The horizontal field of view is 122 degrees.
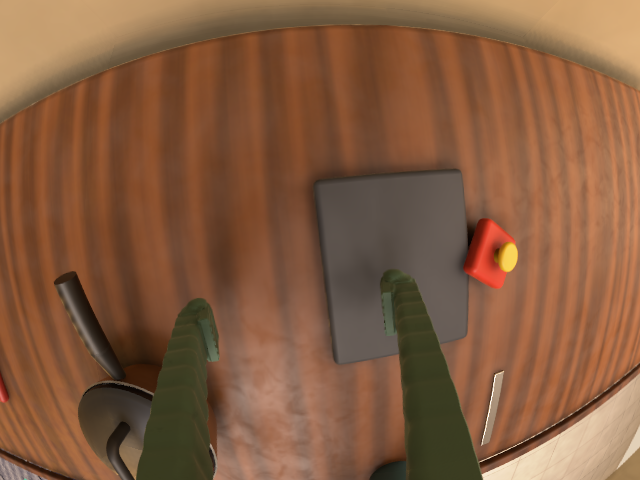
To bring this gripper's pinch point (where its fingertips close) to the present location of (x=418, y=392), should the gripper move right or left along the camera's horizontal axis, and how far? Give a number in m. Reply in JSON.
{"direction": "right", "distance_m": 0.050}

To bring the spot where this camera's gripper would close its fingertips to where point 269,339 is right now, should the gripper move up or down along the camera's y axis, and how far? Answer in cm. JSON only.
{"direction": "down", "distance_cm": 4.0}

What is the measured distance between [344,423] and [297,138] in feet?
0.975

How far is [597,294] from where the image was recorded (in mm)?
306

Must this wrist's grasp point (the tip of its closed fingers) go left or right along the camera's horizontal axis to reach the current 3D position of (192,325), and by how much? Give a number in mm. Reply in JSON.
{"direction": "left", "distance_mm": 65}

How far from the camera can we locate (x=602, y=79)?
0.897 feet

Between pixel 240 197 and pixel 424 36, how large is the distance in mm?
250

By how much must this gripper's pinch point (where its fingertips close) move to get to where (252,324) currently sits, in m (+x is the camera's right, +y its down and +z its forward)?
(-0.045, 0.025, 0.041)

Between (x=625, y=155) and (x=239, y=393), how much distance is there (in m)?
0.647

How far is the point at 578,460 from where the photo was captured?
4.779ft

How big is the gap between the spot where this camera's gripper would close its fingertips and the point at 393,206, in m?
0.117

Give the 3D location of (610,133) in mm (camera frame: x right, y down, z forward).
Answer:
(443, -162, 283)

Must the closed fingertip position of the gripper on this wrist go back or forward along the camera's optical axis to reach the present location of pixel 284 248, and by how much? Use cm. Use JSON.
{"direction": "forward", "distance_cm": 3.6}

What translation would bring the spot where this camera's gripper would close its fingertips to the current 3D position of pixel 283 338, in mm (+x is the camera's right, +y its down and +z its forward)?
(-17, 39, 44)

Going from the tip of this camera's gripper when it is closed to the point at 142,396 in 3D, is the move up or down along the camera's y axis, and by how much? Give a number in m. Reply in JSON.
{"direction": "down", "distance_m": 0.078}

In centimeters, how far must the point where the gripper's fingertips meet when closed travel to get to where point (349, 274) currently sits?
5.5

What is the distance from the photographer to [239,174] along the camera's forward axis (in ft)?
0.828

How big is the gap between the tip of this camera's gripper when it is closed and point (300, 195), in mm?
98

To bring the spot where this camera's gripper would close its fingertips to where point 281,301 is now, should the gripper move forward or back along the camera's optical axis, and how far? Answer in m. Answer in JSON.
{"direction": "forward", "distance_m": 0.040}

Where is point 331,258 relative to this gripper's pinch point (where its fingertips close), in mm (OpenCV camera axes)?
(27, -39, 22)
